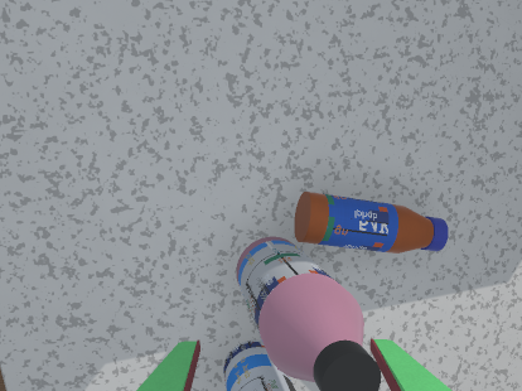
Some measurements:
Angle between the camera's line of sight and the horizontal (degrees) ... 77
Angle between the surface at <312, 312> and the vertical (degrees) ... 27
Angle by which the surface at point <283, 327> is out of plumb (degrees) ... 27
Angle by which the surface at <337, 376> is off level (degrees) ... 0
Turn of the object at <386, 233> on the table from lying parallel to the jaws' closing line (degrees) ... 9
